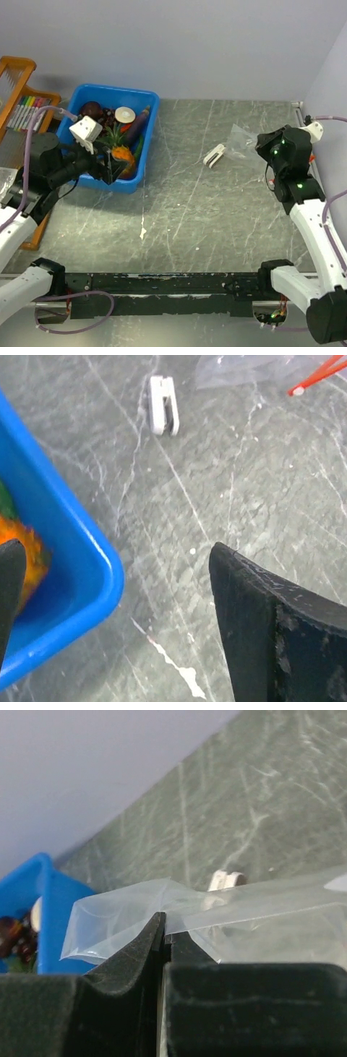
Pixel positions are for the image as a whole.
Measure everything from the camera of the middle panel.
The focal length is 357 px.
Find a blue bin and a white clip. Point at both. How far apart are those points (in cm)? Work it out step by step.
Blue bin: at (57, 608), depth ≈ 39.7 cm
White clip: at (162, 403), depth ≈ 53.0 cm
Difference in the image plane ≈ 29.8 cm
Depth difference = 53.0 - 39.7 = 13.3 cm
Straight-line distance = √(difference in the image plane² + depth difference²) = √(29.8² + 13.3²) = 32.6 cm
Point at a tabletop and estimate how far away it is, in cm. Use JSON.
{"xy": [292, 496], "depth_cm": 51.9}
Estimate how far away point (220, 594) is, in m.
0.133
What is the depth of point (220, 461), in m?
0.530
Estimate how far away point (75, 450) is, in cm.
50.4
